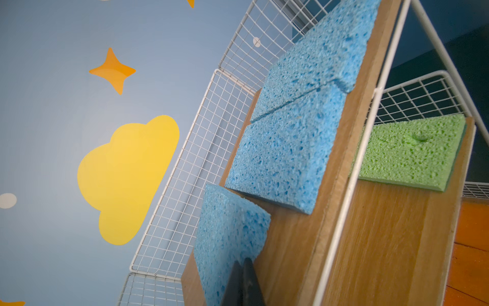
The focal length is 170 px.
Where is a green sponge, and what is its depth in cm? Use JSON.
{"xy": [411, 149], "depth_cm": 18.9}
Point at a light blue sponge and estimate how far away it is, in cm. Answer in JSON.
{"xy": [325, 59], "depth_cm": 12.1}
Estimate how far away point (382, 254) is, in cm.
19.6
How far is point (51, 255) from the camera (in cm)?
27.6
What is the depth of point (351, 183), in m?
0.096
